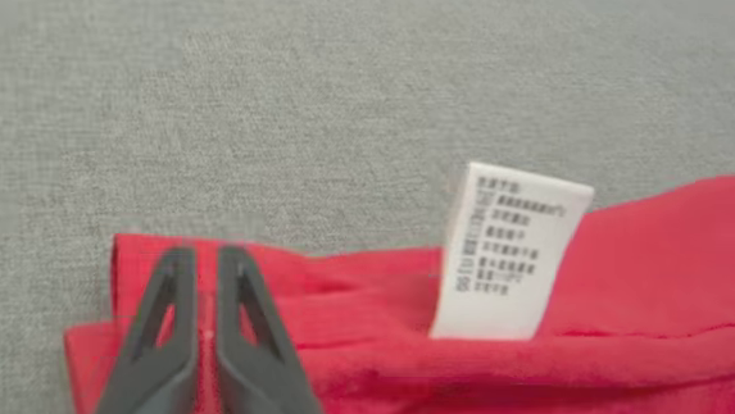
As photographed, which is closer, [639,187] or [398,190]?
[398,190]

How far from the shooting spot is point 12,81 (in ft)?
0.580

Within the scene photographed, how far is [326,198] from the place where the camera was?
0.188 metres

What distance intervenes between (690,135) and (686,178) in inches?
1.33

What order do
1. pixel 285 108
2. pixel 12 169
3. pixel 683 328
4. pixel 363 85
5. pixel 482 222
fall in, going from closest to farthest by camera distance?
pixel 482 222 < pixel 12 169 < pixel 683 328 < pixel 285 108 < pixel 363 85

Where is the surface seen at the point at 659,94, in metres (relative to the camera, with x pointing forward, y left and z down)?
(0.301, -0.121, -0.048)

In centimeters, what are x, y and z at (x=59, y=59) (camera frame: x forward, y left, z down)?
(19.2, 10.0, -4.9)

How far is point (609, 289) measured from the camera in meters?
0.185

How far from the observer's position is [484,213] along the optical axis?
11.8cm

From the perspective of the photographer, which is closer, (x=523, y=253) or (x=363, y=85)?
(x=523, y=253)

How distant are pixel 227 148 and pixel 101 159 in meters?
0.038

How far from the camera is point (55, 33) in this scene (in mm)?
200

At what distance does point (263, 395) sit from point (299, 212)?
0.109 m

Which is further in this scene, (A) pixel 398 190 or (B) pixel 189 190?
(A) pixel 398 190

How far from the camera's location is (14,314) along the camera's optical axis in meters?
0.129

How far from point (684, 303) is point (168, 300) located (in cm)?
15.1

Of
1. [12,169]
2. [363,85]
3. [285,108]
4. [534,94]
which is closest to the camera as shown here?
[12,169]

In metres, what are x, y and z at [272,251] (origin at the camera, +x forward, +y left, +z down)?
(0.155, 0.024, 0.011)

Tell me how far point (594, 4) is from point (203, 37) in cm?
22.5

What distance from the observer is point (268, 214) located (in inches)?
6.90

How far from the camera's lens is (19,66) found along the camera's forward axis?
0.183 meters

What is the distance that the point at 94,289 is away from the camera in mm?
141

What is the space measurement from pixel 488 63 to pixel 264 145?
0.119 meters
